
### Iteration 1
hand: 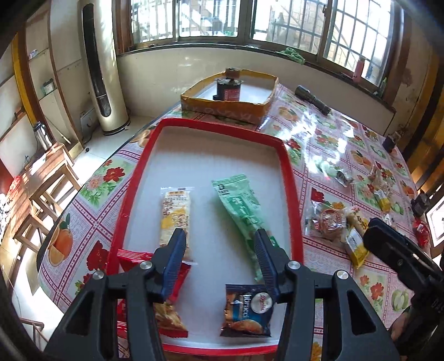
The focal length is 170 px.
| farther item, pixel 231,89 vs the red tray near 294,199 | Pixel 231,89 |
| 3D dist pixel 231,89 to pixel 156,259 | 0.370 m |
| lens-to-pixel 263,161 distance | 0.260 m |

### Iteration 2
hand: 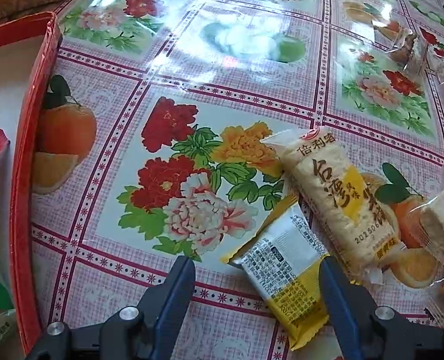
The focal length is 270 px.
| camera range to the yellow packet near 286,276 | 0.116 m |

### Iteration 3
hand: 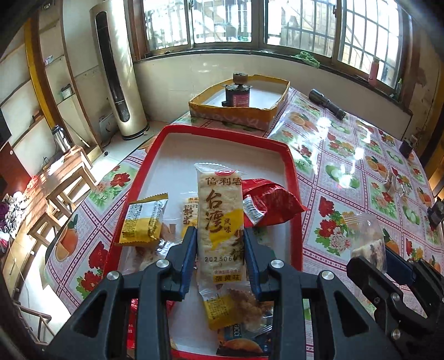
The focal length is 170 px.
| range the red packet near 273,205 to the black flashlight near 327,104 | 0.543 m |
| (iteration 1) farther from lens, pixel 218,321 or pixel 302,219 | Pixel 302,219 |
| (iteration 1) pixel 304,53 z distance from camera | 0.890 m |
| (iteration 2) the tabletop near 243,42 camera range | 0.195 m |
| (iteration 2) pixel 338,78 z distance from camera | 0.183 m |
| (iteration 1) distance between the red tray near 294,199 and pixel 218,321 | 0.174 m |
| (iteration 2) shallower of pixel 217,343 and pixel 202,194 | Pixel 217,343 |
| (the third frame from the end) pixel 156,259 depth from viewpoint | 0.080 m |
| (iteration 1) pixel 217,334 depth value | 0.130 m |
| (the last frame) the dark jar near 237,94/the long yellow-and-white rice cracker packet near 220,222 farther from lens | The dark jar |
